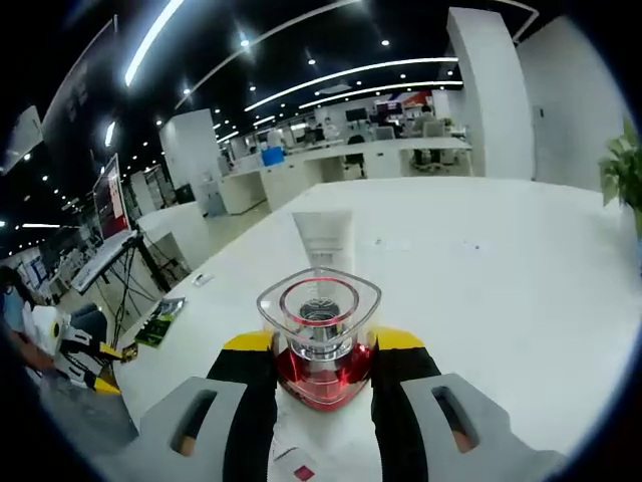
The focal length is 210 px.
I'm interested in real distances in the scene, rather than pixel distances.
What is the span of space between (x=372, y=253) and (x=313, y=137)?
5522 millimetres

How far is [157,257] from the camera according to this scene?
1703mm

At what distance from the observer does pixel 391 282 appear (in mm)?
346

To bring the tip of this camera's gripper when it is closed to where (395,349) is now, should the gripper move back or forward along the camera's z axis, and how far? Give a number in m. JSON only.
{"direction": "back", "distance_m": 0.051}

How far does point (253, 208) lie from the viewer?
378.4 cm

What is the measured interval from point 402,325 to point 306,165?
8.458ft

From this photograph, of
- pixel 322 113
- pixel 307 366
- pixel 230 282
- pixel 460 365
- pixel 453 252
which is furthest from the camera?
pixel 322 113

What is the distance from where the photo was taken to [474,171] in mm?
2120

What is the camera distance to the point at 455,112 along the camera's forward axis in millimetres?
4195

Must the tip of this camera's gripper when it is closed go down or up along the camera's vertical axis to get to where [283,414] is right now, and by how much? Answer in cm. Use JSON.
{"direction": "down", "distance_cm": 14.9}

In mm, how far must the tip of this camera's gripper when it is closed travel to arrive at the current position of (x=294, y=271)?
323

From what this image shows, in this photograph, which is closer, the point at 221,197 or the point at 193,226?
the point at 193,226

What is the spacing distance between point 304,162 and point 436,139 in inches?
76.22

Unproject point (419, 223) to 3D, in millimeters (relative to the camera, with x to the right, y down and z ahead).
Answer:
(246, -35, 501)

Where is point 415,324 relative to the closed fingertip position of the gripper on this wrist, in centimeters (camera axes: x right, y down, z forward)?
(11.6, 6.6, 12.8)

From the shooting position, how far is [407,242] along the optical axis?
44.0 cm

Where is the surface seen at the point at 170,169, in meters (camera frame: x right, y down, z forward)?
(-3.618, -1.607, 3.881)

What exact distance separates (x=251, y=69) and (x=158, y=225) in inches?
137.84

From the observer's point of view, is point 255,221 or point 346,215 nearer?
point 346,215

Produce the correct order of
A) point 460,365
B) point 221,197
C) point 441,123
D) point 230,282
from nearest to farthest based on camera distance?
point 460,365 → point 230,282 → point 441,123 → point 221,197

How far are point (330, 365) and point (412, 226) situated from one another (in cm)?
48.2

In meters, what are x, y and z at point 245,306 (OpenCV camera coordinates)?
(-0.148, 0.132, 0.370)

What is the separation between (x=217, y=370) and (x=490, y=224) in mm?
584

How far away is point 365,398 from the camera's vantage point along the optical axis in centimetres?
18.3

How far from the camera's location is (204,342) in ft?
0.972

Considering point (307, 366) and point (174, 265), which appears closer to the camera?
point (307, 366)

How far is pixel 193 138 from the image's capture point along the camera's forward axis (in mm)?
3639
